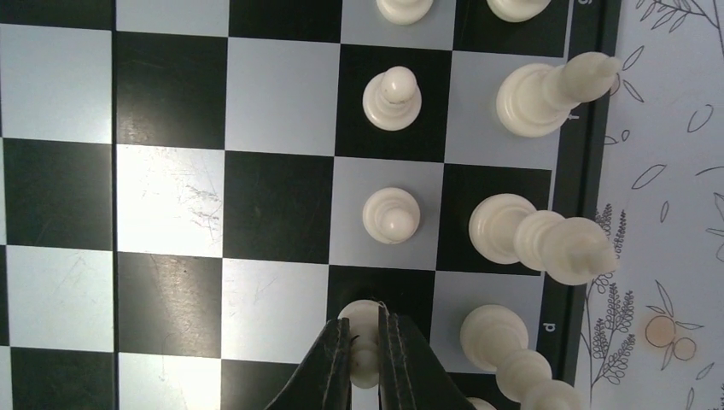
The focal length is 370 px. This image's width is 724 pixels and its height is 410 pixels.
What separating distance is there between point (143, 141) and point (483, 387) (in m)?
0.126

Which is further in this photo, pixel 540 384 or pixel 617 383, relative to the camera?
pixel 617 383

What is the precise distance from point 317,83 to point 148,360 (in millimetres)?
98

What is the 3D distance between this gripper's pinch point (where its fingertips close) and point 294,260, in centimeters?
3.2

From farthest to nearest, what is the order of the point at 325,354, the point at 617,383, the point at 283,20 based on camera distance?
the point at 617,383 → the point at 283,20 → the point at 325,354

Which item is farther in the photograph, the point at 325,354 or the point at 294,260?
the point at 294,260

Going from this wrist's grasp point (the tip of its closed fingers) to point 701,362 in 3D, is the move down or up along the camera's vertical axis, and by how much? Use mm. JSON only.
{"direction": "down", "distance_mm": 21}

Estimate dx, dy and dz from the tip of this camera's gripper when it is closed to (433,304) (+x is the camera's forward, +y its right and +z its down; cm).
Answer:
(1.4, 1.9, -0.5)

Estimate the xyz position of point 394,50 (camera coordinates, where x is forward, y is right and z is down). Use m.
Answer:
(0.103, 0.009, -0.044)

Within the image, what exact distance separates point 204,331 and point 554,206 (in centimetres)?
11.1

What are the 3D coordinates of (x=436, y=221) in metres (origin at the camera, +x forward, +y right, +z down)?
(0.107, 0.021, 0.004)

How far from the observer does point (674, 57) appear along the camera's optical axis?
0.391 ft

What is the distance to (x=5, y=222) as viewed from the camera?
0.108 metres

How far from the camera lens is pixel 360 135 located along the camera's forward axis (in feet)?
0.344

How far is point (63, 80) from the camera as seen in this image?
0.104 meters

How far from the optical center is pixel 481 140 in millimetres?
105

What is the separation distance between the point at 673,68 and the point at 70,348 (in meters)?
0.212

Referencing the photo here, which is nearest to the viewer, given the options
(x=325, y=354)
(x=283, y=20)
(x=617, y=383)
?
(x=325, y=354)

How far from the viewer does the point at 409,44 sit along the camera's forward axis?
4.04 inches

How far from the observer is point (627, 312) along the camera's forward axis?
12.8cm

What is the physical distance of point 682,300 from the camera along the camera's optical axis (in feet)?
0.417

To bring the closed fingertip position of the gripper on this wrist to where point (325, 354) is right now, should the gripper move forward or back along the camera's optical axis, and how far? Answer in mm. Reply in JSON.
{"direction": "back", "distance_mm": 24}

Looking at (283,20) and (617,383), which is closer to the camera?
(283,20)

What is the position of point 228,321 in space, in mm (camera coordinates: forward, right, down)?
(110, -41, 34)

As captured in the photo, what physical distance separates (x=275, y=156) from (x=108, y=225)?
0.178 ft

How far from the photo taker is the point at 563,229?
0.069 m

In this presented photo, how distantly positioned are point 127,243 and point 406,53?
0.324 ft
